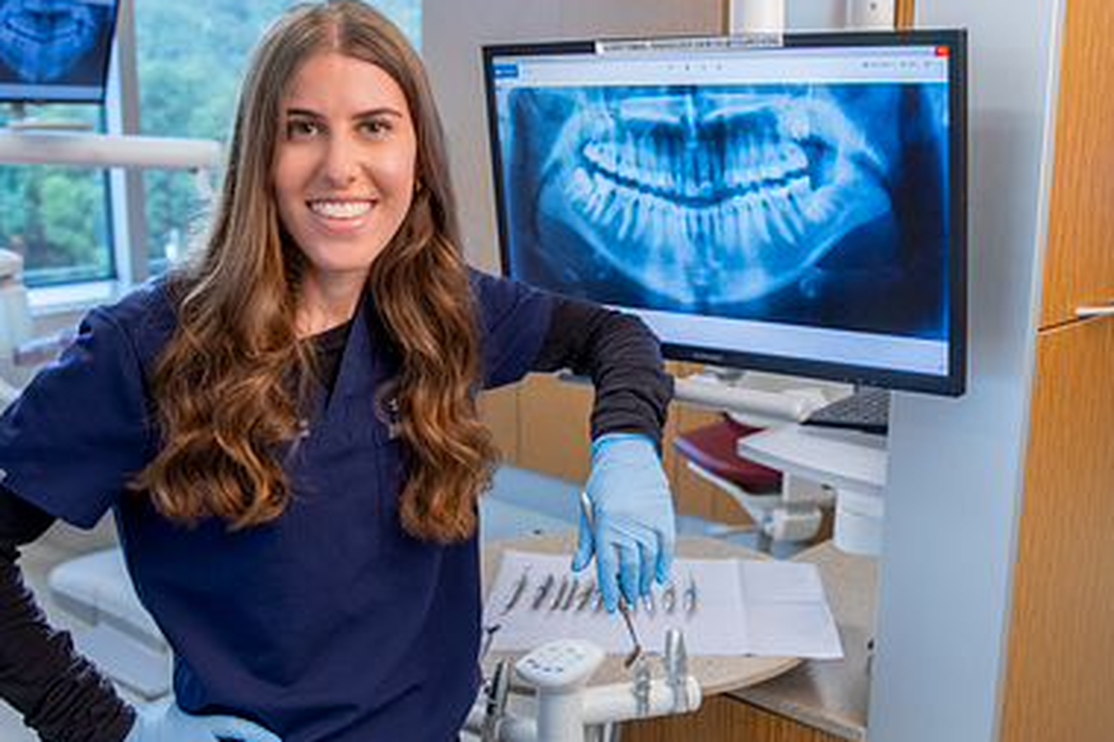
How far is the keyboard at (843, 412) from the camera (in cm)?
163.2
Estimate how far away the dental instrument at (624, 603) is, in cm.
130.4
